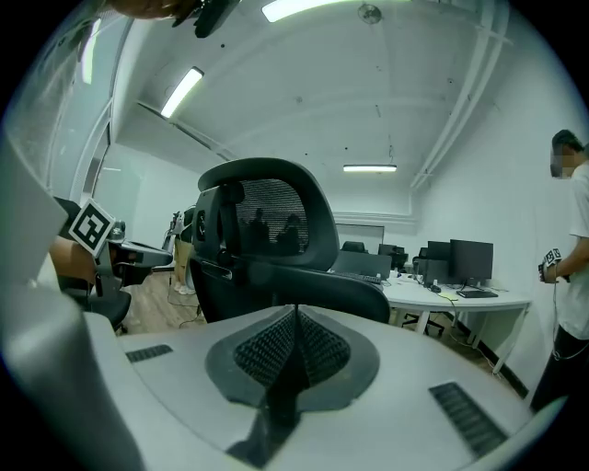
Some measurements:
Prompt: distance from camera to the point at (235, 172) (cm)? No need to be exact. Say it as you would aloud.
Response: twenty centimetres

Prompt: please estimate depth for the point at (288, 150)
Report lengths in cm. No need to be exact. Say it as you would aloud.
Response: three hundred forty-five centimetres

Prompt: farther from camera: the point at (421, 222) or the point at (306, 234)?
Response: the point at (421, 222)

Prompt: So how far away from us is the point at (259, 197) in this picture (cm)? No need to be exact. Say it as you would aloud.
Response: twenty-two centimetres

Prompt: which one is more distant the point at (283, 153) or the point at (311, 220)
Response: the point at (283, 153)

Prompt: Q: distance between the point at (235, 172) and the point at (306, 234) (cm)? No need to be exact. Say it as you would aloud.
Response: fifteen centimetres

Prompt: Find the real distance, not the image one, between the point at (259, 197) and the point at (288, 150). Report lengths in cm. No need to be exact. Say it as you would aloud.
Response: three hundred ninety-five centimetres

